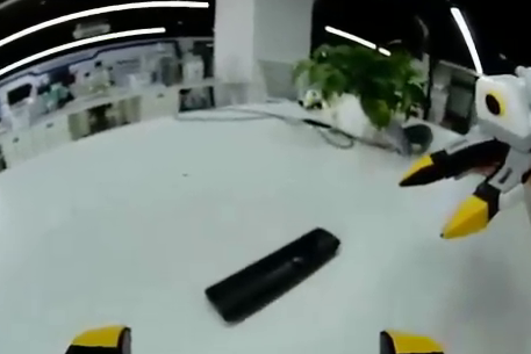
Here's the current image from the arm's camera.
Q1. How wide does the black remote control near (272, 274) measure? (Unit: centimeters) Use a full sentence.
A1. For the black remote control near (272, 274), the width is 4.0 centimeters.

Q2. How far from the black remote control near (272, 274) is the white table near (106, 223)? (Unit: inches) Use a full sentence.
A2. The white table near (106, 223) and the black remote control near (272, 274) sit about 9.4 inches from each other.

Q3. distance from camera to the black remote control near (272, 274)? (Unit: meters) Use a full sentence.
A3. Relative to the camera, the black remote control near (272, 274) sits at a depth of 0.223 meters.

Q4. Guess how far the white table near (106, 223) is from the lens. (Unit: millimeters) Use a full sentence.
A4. The estimated depth of the white table near (106, 223) from the camera is 296 millimeters.

